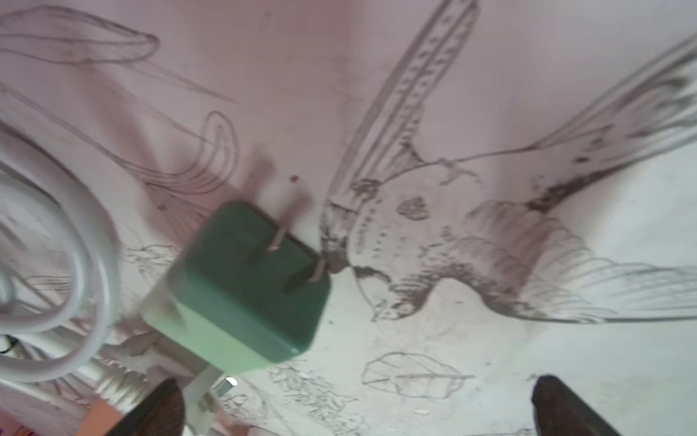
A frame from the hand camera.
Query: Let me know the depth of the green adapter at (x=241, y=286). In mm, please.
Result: 103
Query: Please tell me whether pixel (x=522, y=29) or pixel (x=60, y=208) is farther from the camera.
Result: pixel (x=60, y=208)
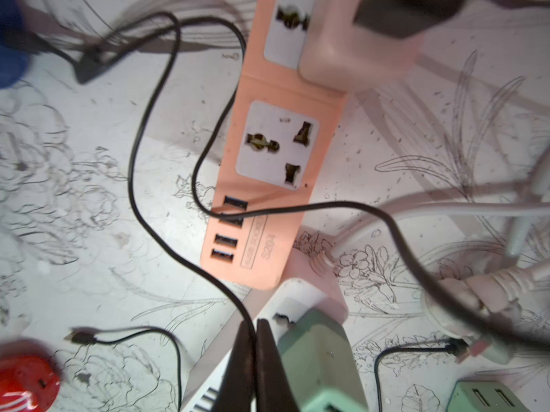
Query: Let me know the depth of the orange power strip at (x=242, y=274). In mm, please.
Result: 136
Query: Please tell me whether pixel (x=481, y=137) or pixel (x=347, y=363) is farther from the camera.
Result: pixel (x=481, y=137)
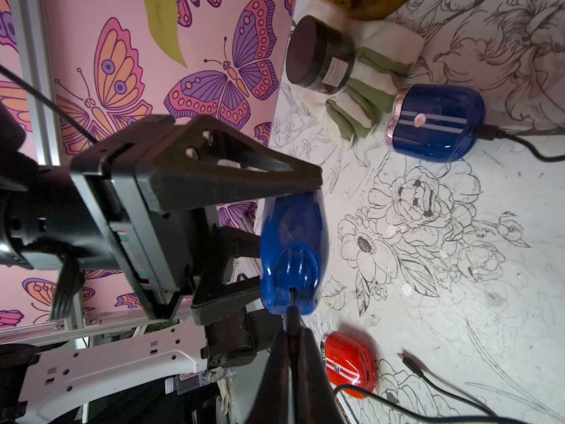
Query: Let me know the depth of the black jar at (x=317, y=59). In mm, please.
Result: 266
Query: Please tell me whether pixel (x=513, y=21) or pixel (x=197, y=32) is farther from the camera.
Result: pixel (x=197, y=32)
